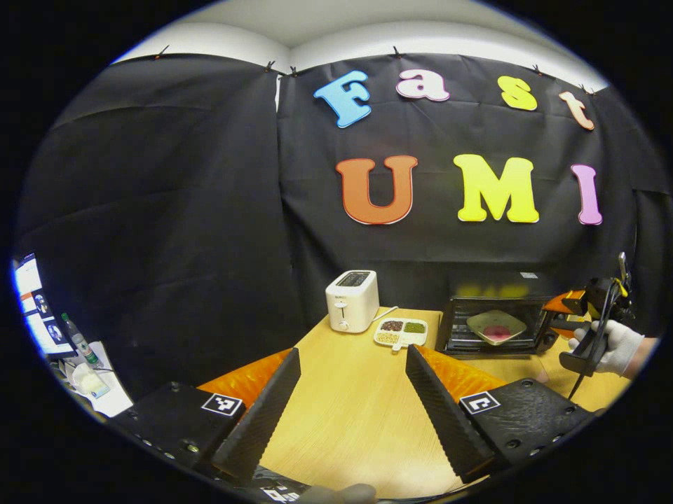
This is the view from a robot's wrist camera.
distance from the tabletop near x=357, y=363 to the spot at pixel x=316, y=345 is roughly 14.9 cm
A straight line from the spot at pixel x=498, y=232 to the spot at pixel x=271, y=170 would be 89.9 cm long.
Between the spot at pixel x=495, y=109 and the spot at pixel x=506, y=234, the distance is 62.2 cm.
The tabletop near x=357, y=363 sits 50.2 cm from the camera.
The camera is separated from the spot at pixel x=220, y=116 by 57.5 cm.
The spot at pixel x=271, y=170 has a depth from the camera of 79.3 cm.
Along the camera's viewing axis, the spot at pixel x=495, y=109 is 56.4 cm out.
